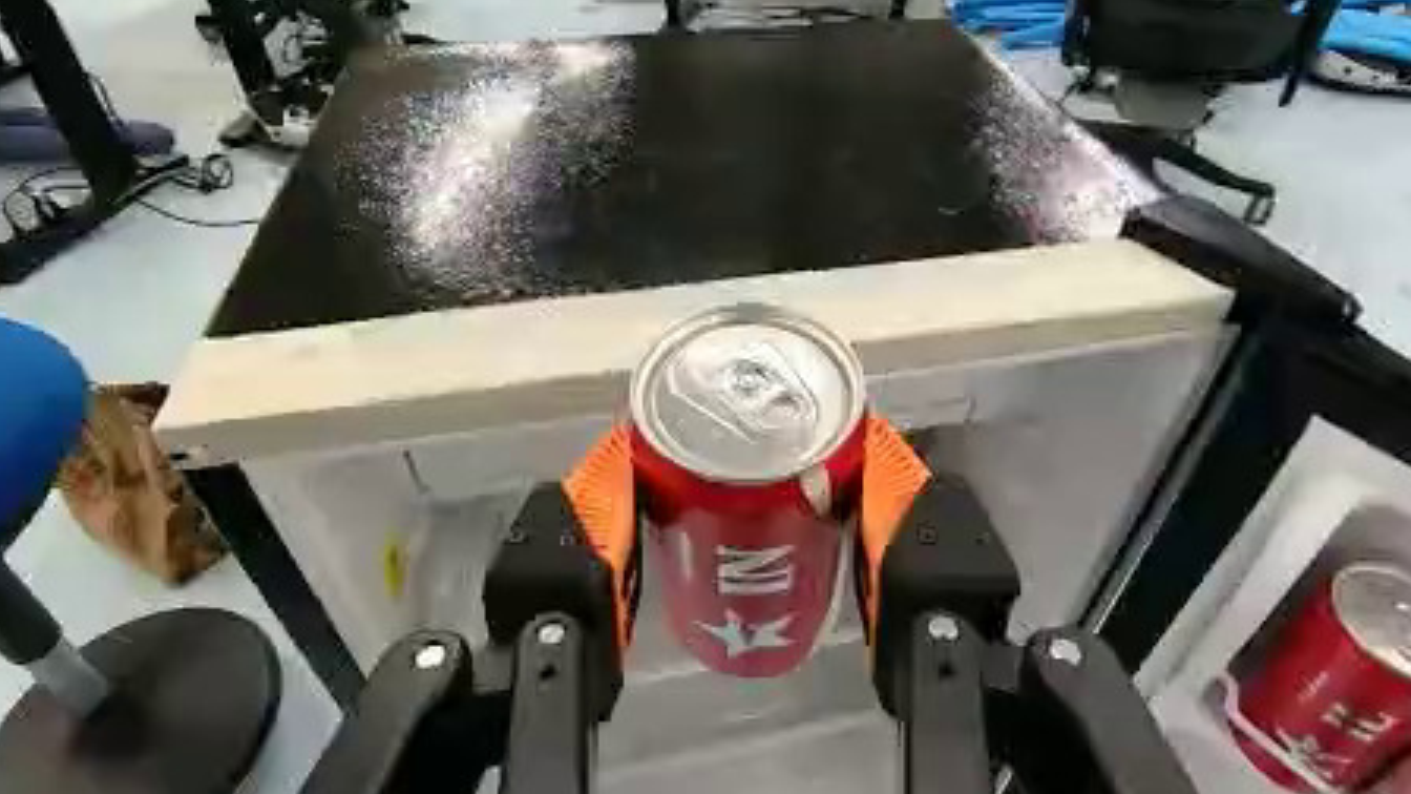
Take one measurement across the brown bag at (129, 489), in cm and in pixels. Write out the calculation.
Actual size ≈ 29.6 cm
Opposite edges: (91, 387), (165, 582)
Size in the image = √((165 - 91)² + (582 - 387)²) = 209 px
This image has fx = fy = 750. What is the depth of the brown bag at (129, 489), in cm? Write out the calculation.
Depth = focal length × actual size / size in the image = 750 × 29.6 / 209 = 106.2 cm
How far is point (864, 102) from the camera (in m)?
0.481
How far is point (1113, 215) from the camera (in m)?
0.378
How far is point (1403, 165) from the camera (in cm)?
220.2
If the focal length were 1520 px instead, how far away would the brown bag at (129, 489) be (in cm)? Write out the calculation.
Depth = focal length × actual size / size in the image = 1520 × 29.6 / 209 = 215.3 cm
